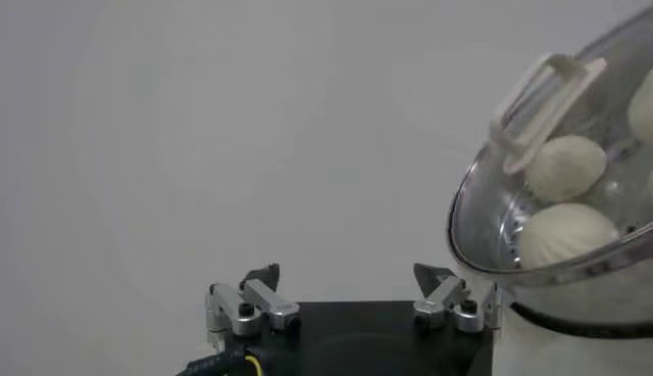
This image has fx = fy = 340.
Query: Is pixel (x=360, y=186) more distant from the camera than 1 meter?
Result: Nope.
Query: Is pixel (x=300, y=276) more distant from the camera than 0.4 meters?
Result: Yep.
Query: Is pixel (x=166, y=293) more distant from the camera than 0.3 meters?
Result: Yep.
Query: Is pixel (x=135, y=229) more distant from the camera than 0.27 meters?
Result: Yep.
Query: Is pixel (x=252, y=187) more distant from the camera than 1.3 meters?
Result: Nope.
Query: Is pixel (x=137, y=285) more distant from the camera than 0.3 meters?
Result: Yep.
